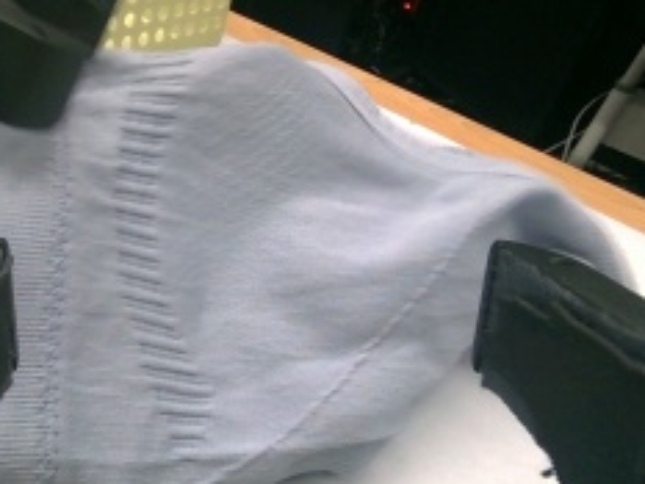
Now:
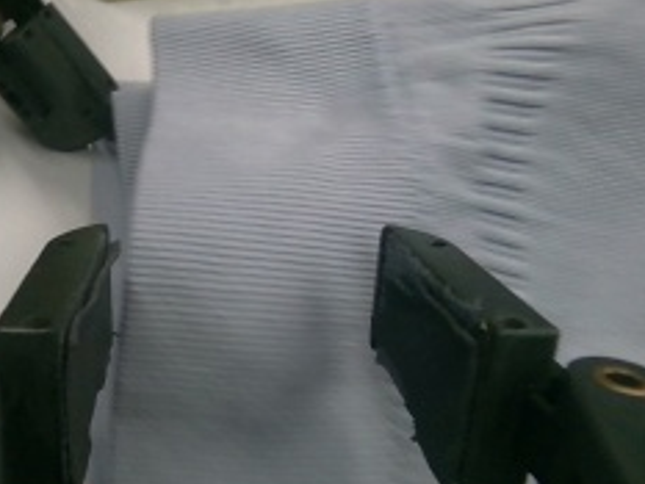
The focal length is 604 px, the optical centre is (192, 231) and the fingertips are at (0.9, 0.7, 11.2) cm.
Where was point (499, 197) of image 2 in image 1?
[136, 202]
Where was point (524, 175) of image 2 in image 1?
[156, 186]
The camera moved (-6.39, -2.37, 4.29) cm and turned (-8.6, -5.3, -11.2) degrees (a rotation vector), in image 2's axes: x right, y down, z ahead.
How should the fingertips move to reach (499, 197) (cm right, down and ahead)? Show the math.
In image 1: (136, 202)
Lens distortion: small
Corrected for the turn = (136, 202) rotated by (8.6, 5.3, 11.2) degrees = (207, 105)
Shift in x = 207 − 499 = -292 px
Pixels from centre = 207 − 192 = 15 px
Depth = (focal length × move right − pixels from centre × move ahead) ÷ shift = (604 × (-6.39) − 15 × 4.29) ÷ (-292) = (-3859.56 − 64.35) ÷ (-292) = -3923.91 ÷ (-292) = 13.4 cm
Right of the camera = (x − centre x) × depth ÷ focal length = (499 − 192) × 13.4 ÷ 604 = 6.8 cm
Down from the camera = (y − centre y) × depth ÷ focal length = (197 − 231) × 13.4 ÷ 604 = -0.8 cm
From the fingertips = (right, down, depth) − fingertips = (6.8, -0.8, 13.4) − (0.9, 0.7, 11.2) = (5.9, -1.5, 2.2) cm
Would the fingertips close on that exact spot? no
